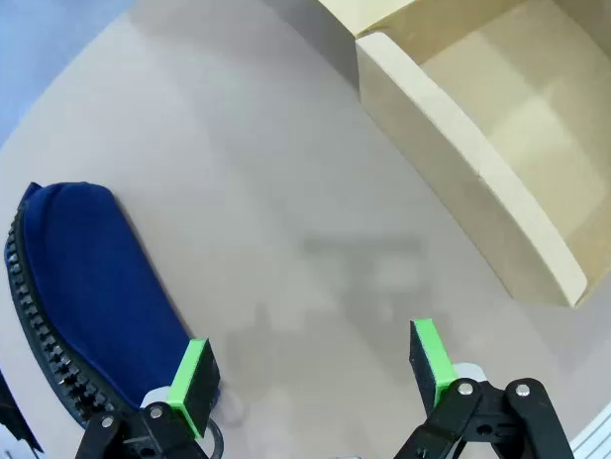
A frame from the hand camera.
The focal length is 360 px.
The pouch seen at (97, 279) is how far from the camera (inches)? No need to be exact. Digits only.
9

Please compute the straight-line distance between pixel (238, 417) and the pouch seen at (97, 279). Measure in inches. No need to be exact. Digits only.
6

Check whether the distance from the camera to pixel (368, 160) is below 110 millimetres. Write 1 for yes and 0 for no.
0

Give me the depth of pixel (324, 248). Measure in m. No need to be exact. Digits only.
0.25

